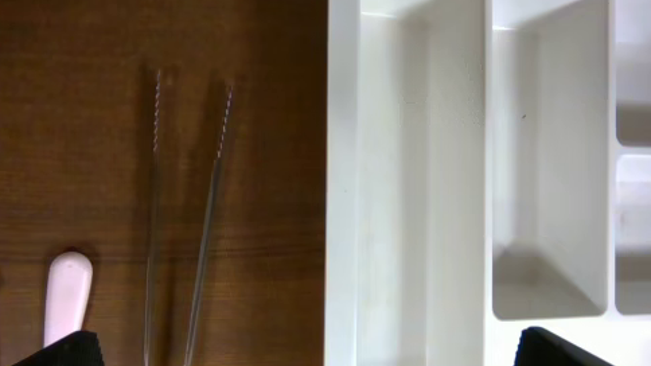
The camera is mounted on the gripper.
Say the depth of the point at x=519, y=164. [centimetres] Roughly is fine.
30
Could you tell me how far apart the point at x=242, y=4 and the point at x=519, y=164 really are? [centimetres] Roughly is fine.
21
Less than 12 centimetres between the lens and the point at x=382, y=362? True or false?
False.
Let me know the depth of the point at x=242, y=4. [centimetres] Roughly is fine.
27
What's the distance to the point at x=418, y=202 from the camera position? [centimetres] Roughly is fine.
29
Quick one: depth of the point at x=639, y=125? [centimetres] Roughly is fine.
32
